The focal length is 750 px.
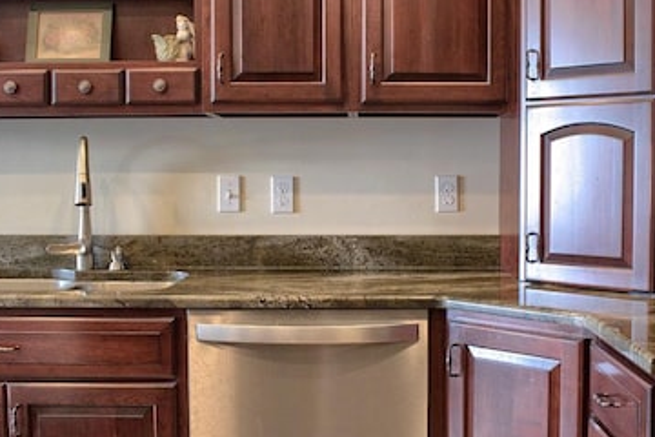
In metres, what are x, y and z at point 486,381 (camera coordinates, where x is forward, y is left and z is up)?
(1.76, -0.38, -0.39)

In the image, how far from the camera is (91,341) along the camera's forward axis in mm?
1902

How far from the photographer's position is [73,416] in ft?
6.29

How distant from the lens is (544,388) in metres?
1.64

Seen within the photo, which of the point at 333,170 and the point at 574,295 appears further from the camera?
the point at 333,170

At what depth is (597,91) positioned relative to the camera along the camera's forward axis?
5.73ft

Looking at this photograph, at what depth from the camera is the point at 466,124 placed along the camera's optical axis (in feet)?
7.76

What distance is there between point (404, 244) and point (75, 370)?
1.04 m

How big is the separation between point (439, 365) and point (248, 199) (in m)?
0.91

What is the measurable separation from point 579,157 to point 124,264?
4.76 ft

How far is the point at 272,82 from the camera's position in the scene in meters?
2.10

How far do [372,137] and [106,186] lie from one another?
883 mm

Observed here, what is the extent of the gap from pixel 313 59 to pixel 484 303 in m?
0.83

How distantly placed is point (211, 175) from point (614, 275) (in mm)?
1298

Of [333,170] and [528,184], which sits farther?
[333,170]

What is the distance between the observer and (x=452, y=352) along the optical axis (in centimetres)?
182

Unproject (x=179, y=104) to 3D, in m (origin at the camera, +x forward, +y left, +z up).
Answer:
(2.14, 0.42, 0.32)

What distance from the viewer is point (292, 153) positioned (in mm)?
2428

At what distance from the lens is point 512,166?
7.06ft

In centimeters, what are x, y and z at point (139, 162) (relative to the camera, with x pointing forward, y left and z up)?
(247, 61, 18)

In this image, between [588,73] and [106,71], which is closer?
[588,73]
